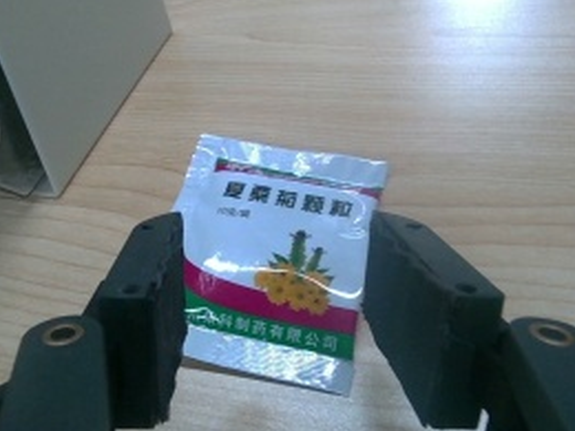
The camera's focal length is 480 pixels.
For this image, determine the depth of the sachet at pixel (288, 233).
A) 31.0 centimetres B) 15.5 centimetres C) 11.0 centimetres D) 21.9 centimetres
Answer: B
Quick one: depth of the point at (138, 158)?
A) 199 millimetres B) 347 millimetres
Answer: A
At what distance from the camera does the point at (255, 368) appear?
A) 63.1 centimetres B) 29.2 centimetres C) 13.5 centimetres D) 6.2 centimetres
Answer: C
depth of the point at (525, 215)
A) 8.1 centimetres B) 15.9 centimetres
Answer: B
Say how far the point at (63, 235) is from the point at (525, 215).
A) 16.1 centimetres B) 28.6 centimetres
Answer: A
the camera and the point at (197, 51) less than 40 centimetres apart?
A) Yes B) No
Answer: A
